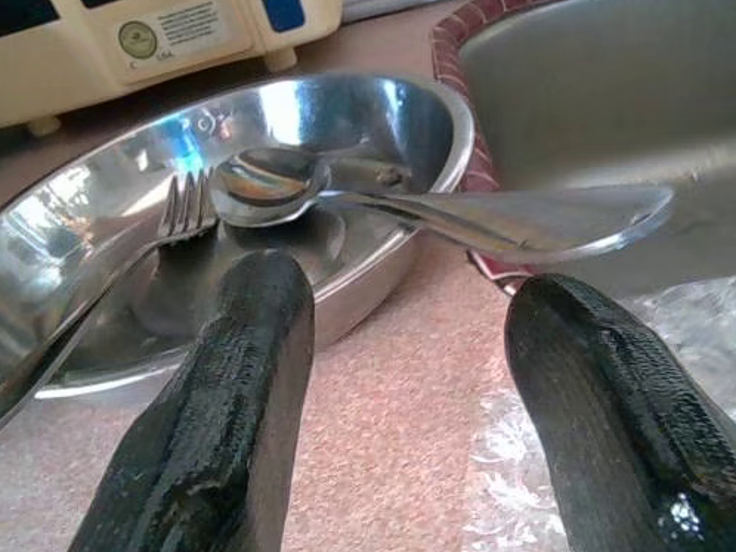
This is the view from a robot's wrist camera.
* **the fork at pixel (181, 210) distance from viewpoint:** 218 millimetres
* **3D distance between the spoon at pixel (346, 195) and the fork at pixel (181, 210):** 68 millimetres
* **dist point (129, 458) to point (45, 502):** 100 millimetres
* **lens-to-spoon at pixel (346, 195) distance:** 190 millimetres
